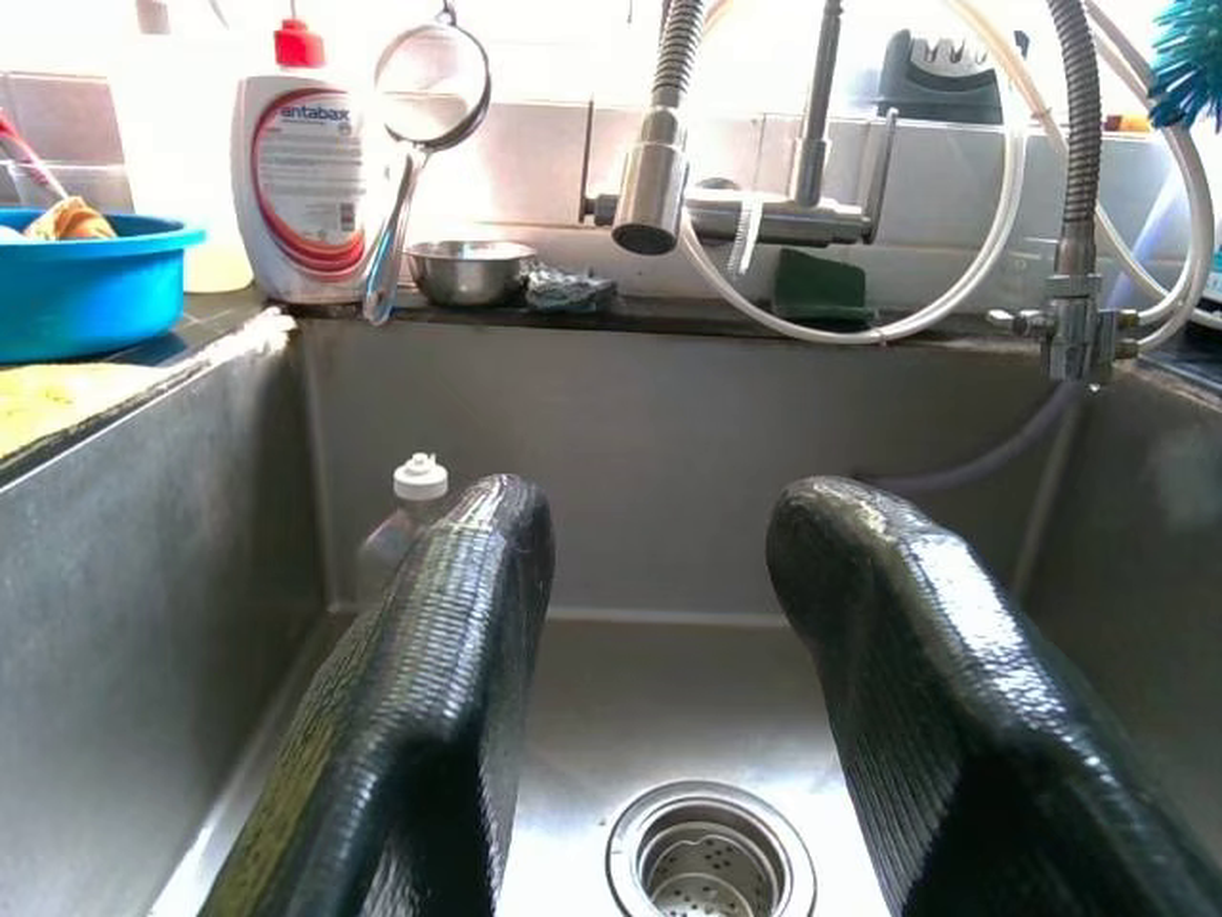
camera to the steel bowl located at 451,272 distance pls
Measure in inches. No need to be exact.
Answer: It's 19 in away.
camera to the bottle located at 308,153 distance pls
Measure in inches. No need to be exact.
Answer: It's 18 in away.
camera to the drain located at 697,849 distance pls
Measure in inches. No need to be exact.
Answer: It's 16 in away.
Next: overall length of the steel bowl located at 451,272. Measure in inches. No need to be exact.
Answer: My estimate is 3 in.
